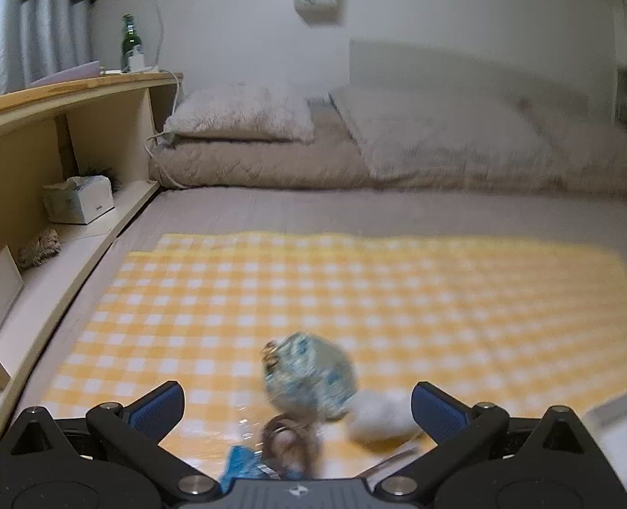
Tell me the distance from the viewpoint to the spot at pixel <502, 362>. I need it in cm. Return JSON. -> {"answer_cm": 35.4}
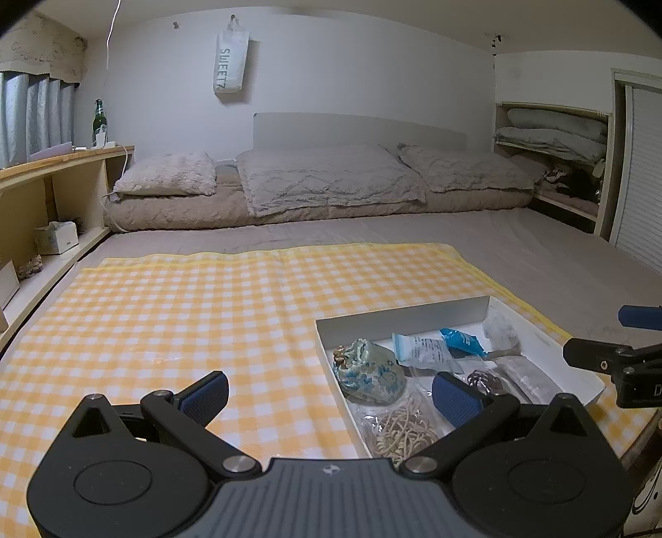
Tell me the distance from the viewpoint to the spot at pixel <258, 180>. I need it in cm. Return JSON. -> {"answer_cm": 104.0}
